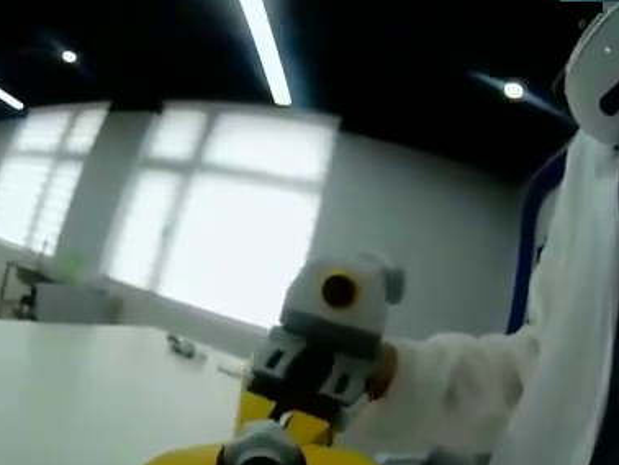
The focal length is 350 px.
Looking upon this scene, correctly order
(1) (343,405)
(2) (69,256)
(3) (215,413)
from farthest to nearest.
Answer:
(2) (69,256) → (3) (215,413) → (1) (343,405)

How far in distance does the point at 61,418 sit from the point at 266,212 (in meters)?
2.157

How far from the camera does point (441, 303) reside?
90.67 inches

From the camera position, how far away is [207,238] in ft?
8.343

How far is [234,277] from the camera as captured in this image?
8.062ft

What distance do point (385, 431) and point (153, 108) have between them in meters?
3.260

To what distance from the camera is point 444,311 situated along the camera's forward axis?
2.286 meters

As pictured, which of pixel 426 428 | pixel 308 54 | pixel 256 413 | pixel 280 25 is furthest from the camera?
pixel 308 54

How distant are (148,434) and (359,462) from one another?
70.4 centimetres

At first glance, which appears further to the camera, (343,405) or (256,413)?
(343,405)

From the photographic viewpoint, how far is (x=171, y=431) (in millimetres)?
634

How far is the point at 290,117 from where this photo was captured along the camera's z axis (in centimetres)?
275.6

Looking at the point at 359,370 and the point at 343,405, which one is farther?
the point at 359,370

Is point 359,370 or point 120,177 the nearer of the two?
point 359,370

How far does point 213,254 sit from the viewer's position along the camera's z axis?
98.81 inches

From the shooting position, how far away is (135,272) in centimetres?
250.5

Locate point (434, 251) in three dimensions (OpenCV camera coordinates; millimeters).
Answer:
(911, 111, 2399)

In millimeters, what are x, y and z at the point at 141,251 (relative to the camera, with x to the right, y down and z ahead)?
(-1339, 122, 2547)

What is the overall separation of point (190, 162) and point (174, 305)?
1.171 metres

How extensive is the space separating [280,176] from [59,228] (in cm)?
212.2

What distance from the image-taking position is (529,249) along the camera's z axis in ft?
7.100

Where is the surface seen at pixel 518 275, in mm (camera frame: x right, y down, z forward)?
(1541, 247, 2194)

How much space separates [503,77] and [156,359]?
260.5 centimetres
